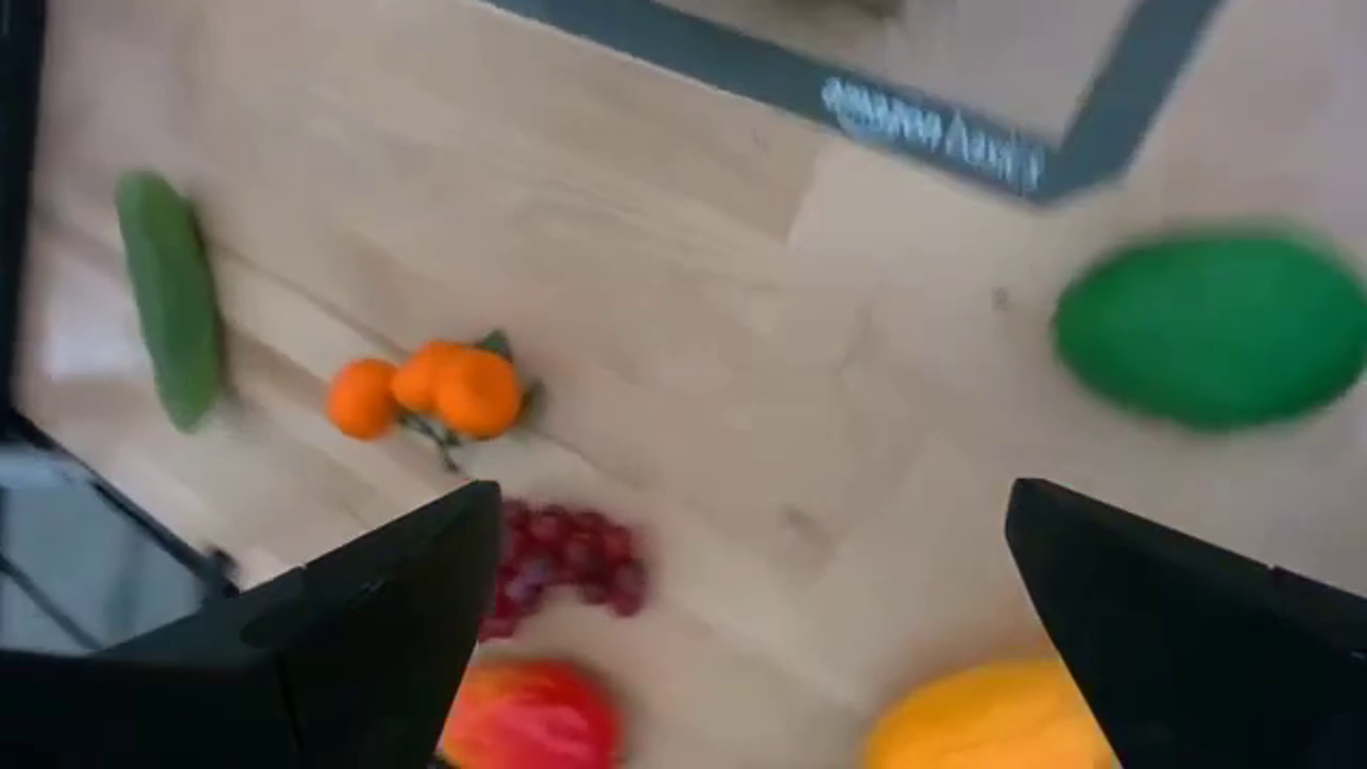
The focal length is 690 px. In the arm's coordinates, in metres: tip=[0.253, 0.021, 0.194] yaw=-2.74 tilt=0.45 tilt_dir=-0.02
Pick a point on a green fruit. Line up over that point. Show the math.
Green fruit: pixel (1214, 323)
Spot straight below the gripper: (908, 353)
Offset right in the picture ≈ 0.092 m
Offset up in the picture ≈ 0.021 m
Picture right, in the arm's axes = (cos(yaw), sin(yaw)) = (cos(-2.74), sin(-2.74)) = (-0.920, -0.391)
Picture up, in the arm's axes = (-sin(yaw), cos(yaw)) = (0.391, -0.920)
Move = offset right × picture right + offset up × picture up = 0.092 × (-0.920, -0.391) + 0.021 × (0.391, -0.920) = (-0.076, -0.055) m
New position = tip + move = (0.253, 0.021) + (-0.076, -0.055) = (0.177, -0.034) m
Distance to move = √((-0.076)² + (-0.055)²) = 0.094 m
Lined up already (within 0.02 m)? 0.094 ≥ 0.02, so no
